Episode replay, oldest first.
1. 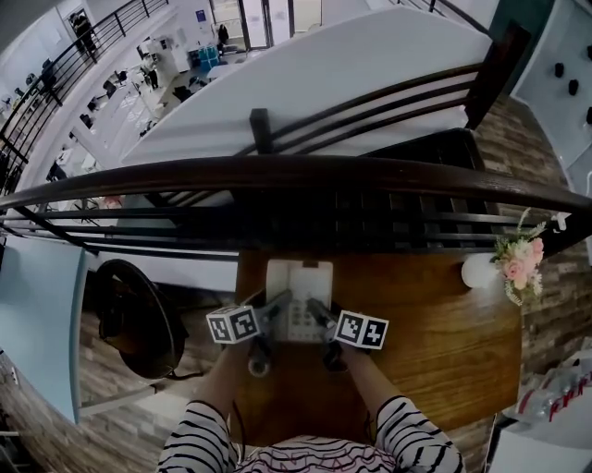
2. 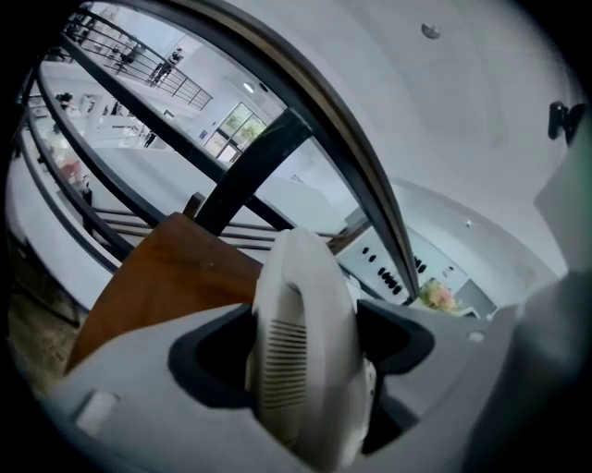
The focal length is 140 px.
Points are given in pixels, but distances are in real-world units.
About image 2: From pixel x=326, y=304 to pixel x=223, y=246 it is 223 millimeters.
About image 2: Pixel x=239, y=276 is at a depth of 225 millimeters.
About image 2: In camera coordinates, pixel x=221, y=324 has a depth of 66 millimeters.
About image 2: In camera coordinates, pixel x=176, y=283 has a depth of 131 millimeters.
